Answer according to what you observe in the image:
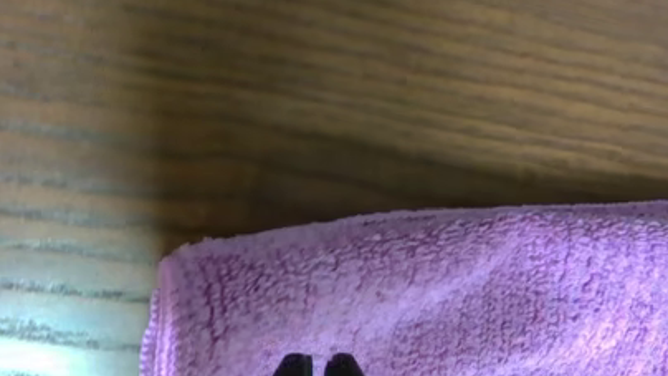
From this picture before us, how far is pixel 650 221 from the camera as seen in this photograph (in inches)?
7.12

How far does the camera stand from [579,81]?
7.38 inches

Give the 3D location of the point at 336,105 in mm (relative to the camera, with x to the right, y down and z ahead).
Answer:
(1, -25, 162)

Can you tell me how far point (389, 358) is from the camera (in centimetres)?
16.0

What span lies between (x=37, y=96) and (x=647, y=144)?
0.664ft

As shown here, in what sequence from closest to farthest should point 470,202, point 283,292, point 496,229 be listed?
1. point 283,292
2. point 496,229
3. point 470,202

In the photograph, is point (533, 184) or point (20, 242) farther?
point (533, 184)

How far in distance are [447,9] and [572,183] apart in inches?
3.00

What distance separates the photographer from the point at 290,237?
0.147m

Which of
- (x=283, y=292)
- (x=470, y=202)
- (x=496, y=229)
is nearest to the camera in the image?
(x=283, y=292)

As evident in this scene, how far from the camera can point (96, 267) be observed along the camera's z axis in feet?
0.479

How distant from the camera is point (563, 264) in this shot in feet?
0.556

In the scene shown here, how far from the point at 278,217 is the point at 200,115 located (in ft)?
0.123

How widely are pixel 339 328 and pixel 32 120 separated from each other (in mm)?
99

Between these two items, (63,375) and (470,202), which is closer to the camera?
(63,375)

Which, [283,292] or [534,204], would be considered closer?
[283,292]

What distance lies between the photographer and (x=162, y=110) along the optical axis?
0.482 ft

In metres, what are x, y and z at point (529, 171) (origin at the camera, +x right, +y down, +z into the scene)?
(0.067, -0.006, 0.186)

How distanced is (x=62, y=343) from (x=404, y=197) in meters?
0.109

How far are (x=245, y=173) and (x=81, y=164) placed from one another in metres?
0.044

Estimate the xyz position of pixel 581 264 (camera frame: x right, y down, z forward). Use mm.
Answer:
(78, 24, 172)

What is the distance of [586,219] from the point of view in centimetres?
17.2

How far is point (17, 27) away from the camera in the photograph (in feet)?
0.439
